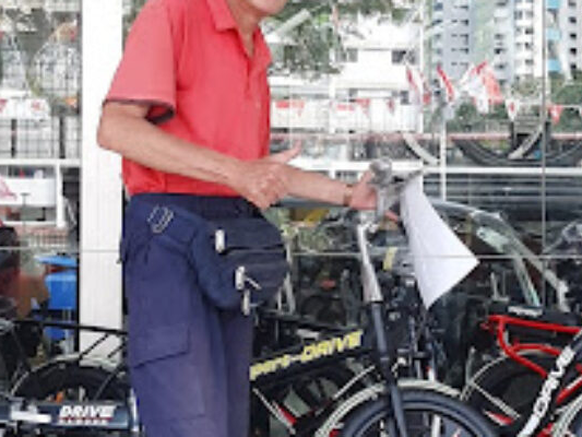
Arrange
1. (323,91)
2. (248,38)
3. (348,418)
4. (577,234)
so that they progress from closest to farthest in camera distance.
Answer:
(248,38)
(348,418)
(577,234)
(323,91)

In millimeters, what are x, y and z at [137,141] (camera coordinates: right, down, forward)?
(-283, -142, 2683)

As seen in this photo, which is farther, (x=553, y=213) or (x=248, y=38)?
(x=553, y=213)

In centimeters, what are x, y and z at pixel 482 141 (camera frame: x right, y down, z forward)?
(80, -32, 608)

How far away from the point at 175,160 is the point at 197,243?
293mm

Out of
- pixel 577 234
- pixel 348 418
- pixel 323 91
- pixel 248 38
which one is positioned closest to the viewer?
pixel 248 38

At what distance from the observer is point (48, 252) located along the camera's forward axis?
210 inches

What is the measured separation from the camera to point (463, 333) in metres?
5.68

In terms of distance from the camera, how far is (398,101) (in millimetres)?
5967

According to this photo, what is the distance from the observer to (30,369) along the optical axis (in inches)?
195

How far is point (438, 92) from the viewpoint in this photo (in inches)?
238

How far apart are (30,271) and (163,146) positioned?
279 centimetres

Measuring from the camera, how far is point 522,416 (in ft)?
14.1

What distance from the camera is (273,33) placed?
5915 mm

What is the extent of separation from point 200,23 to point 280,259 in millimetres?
539

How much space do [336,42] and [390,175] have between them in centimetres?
271

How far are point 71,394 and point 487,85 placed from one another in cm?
236

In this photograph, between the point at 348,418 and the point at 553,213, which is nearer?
the point at 348,418

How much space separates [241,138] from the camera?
2923 millimetres

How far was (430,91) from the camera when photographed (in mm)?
6035

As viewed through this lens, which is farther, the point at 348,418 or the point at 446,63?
the point at 446,63

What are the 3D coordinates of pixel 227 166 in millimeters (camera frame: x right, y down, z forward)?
(-115, -94, 2644)

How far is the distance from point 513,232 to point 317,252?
0.85 m
